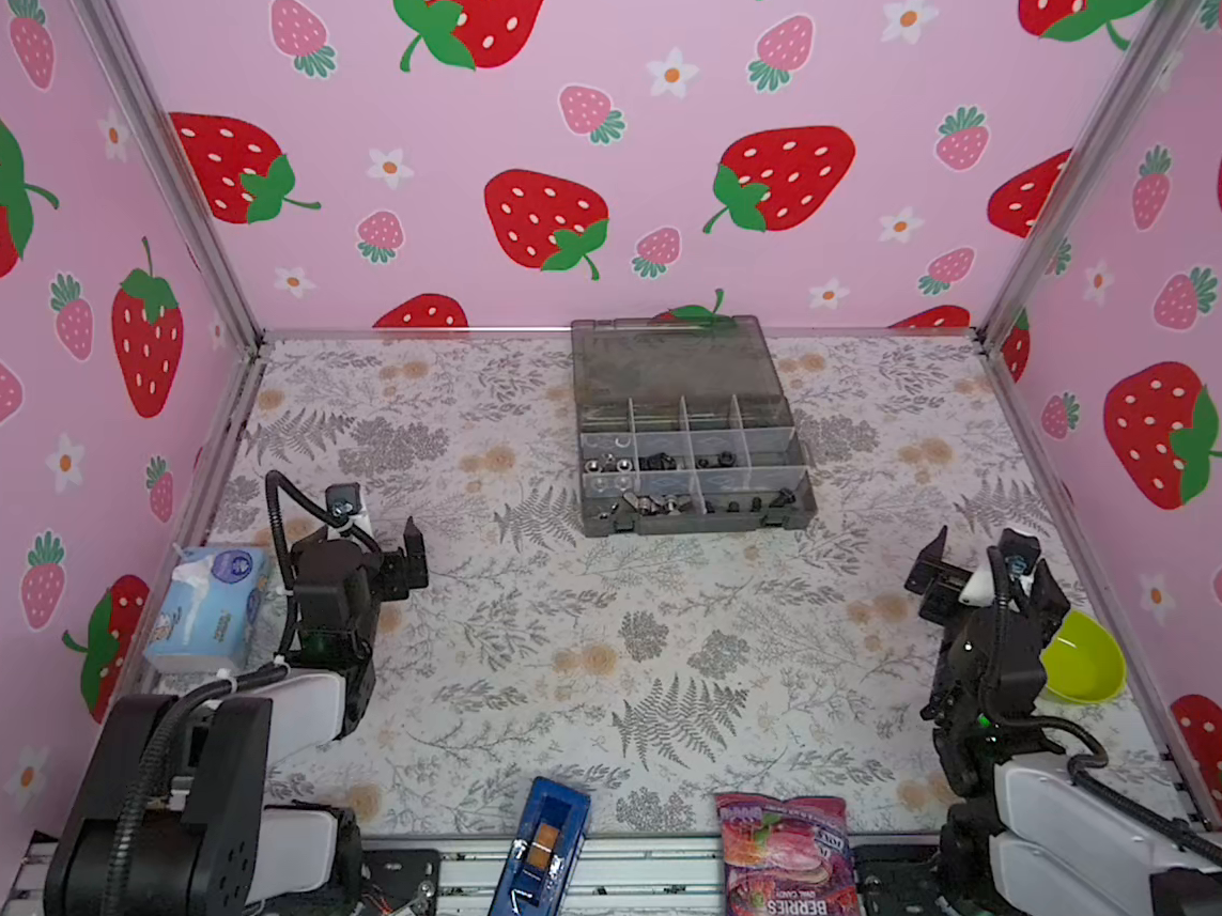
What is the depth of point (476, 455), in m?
1.089
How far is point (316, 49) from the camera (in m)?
0.925
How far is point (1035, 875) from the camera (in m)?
0.599
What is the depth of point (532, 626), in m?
0.933
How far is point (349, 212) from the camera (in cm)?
110.2
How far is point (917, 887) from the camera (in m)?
0.751
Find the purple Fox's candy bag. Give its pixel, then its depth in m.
(795, 905), 0.722 m
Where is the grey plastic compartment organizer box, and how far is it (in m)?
(689, 424), 1.152 m
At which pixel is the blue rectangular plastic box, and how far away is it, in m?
(535, 872), 0.718 m
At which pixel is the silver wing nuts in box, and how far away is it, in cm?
(650, 503), 102.3 cm
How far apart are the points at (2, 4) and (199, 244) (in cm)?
37.6
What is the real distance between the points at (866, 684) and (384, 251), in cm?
86.6
